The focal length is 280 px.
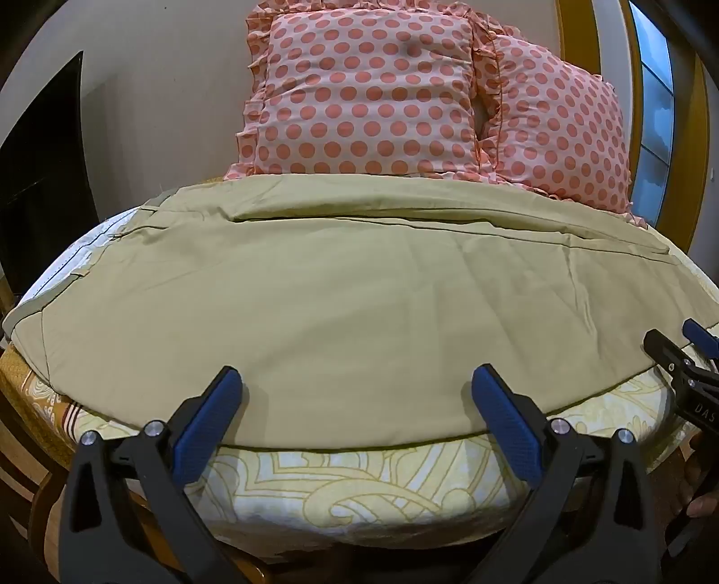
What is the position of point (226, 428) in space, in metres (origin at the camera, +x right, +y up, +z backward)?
(-0.050, -0.050, -0.087)

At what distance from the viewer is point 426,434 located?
96mm

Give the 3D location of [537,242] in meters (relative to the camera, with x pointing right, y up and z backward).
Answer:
(0.185, 0.055, -0.238)

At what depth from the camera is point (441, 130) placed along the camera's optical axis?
0.403 metres

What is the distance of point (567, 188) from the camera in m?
0.402

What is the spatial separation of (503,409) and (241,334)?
129 millimetres

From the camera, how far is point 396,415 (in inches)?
4.06

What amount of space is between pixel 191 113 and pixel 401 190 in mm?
578

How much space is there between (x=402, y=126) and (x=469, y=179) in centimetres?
14.4

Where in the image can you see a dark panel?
(41, 180)

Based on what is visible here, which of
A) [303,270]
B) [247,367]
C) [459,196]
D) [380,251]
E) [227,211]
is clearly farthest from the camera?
[459,196]

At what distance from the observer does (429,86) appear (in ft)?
1.225

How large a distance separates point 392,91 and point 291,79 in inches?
7.21

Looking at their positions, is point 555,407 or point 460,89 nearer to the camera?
point 555,407

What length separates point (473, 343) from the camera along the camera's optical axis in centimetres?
13.5

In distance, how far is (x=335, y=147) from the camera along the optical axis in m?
0.415

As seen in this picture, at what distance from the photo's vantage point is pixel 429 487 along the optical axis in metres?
0.078

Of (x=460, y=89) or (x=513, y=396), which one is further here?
(x=460, y=89)
